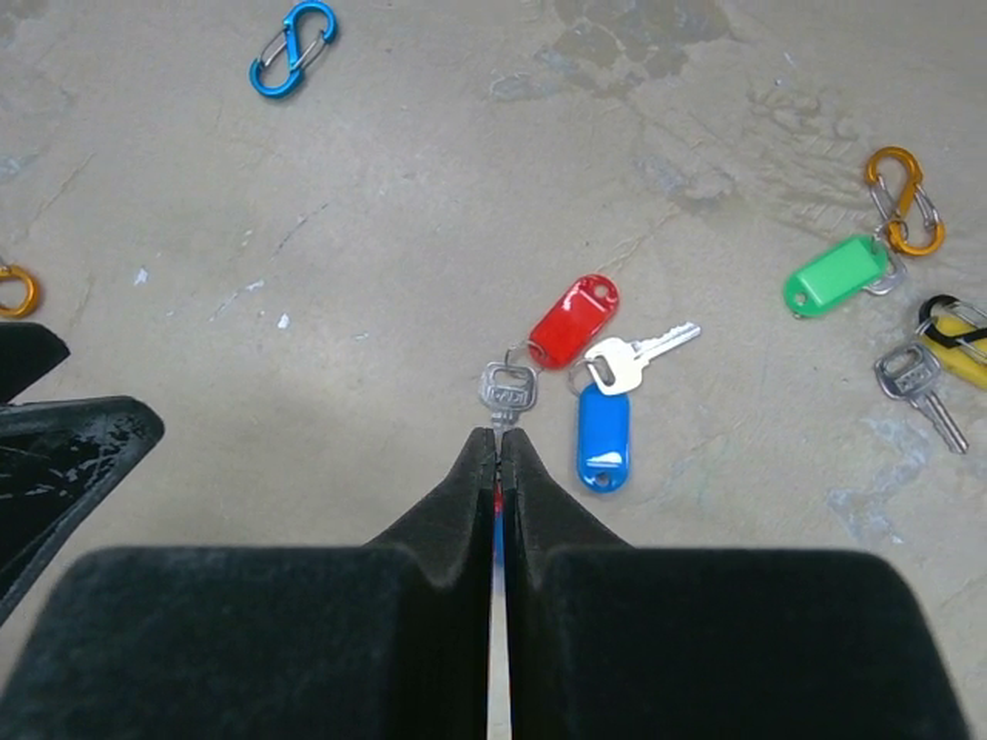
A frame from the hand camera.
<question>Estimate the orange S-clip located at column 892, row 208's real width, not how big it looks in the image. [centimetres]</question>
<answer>about 2.1 cm</answer>
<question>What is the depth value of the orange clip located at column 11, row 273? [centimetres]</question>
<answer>about 27.7 cm</answer>
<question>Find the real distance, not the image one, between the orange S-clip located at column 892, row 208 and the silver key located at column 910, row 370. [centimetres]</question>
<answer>about 7.4 cm</answer>
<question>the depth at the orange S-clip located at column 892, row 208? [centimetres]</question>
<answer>about 27.0 cm</answer>
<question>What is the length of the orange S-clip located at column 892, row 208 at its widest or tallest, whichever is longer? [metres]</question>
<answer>about 0.052 m</answer>
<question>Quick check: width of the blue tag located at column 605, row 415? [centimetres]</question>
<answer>about 2.2 cm</answer>
